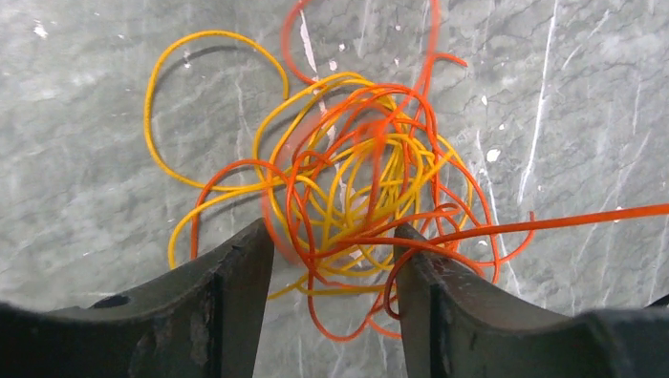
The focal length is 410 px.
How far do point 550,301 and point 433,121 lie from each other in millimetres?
136

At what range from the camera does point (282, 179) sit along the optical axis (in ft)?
0.575

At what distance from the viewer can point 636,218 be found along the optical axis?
0.834ft

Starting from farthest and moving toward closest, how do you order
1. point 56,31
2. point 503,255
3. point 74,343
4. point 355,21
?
point 503,255
point 355,21
point 56,31
point 74,343

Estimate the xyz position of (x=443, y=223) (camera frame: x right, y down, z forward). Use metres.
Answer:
(0.055, 0.017, 0.206)

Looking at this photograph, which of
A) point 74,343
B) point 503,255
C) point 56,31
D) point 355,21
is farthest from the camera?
point 503,255

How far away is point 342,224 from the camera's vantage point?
0.606 feet

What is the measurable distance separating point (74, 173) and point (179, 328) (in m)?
0.114

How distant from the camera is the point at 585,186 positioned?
23.6 centimetres

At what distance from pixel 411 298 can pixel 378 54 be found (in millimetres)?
118

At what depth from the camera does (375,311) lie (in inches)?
7.95

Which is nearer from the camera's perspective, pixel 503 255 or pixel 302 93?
pixel 302 93

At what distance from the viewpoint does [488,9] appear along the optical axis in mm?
198

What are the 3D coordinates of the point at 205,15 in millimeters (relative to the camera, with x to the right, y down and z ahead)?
(-49, -67, 158)

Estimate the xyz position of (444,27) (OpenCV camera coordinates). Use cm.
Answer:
(5.2, -7.7, 19.1)

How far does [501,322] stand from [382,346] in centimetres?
15.8

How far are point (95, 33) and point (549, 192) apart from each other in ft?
0.750

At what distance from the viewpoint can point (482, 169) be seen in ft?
0.690

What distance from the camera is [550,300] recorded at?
240 millimetres

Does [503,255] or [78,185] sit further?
[503,255]

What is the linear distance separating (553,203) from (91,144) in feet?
0.749

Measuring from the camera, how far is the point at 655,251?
265 mm

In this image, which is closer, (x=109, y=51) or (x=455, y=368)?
(x=455, y=368)
